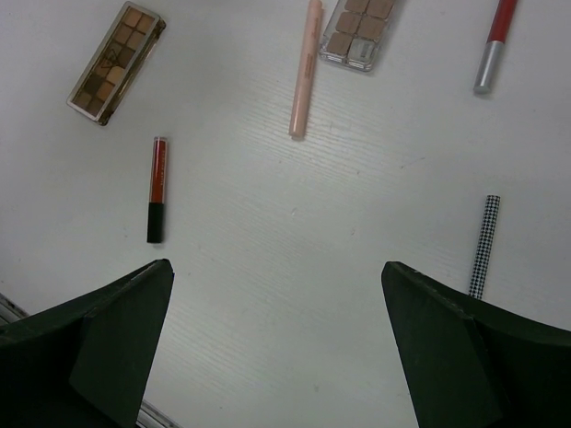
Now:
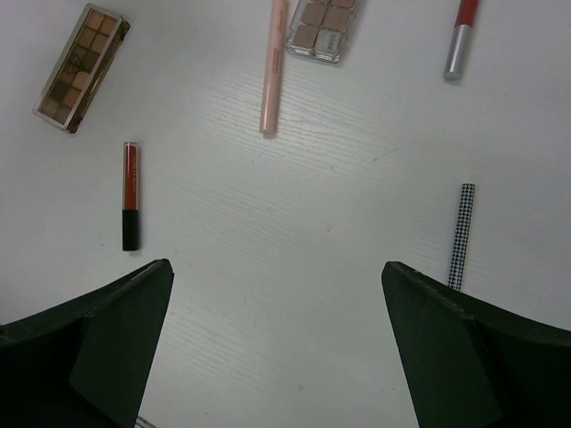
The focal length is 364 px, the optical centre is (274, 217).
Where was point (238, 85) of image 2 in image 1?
[270, 87]
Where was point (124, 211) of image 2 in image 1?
[151, 203]
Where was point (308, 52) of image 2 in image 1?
[340, 60]
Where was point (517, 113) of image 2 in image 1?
[545, 129]
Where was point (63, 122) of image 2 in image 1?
[95, 115]
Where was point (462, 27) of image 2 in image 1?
[495, 43]
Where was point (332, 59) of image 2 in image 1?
[363, 67]
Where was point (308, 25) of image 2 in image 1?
[343, 33]
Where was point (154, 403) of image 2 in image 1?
[169, 395]
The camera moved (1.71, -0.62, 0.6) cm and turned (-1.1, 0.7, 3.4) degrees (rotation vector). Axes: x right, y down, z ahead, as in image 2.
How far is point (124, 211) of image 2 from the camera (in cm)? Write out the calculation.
Match in image 1: (151, 203)
Lens distortion: small
Corrected for the turn = (151, 203) rotated by (1.1, -0.7, -3.4) degrees = (145, 203)
Parallax in x = 145 − 124 = 21 px
Pixels from centre = 145 − 274 = -129 px
Depth = (focal length × move right − pixels from centre × move ahead) ÷ parallax = (364 × 1.71 − (-129) × 0.6) ÷ 21 = (622.44 − (-77.4)) ÷ 21 = 699.84 ÷ 21 = 33.3 cm
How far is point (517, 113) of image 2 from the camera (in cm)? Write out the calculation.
Match in image 1: (545, 129)
Lens distortion: small
Corrected for the turn = (545, 129) rotated by (1.1, -0.7, -3.4) degrees = (534, 107)
Parallax in x = 534 − 517 = 17 px
Pixels from centre = 534 − 274 = 260 px
Depth = (focal length × move right − pixels from centre × move ahead) ÷ parallax = (364 × 1.71 − 260 × 0.6) ÷ 17 = (622.44 − 156) ÷ 17 = 466.44 ÷ 17 = 27.4 cm
